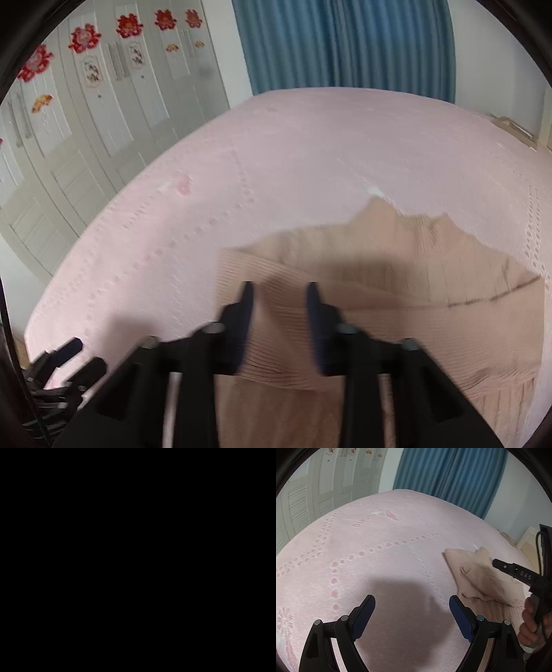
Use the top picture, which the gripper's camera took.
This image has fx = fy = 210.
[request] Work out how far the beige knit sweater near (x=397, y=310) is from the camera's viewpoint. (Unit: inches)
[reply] It's about 6.2 inches away.
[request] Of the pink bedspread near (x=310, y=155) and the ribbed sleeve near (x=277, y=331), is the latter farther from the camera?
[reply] no
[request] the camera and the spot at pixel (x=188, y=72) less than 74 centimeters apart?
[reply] no
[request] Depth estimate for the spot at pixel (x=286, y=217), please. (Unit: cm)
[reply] About 28.0 centimeters.
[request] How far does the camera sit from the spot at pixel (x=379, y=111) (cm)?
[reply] The camera is 56.6 centimeters from the spot at pixel (x=379, y=111).
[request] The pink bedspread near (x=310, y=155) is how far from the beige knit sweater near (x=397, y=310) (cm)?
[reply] ~32.5 centimeters
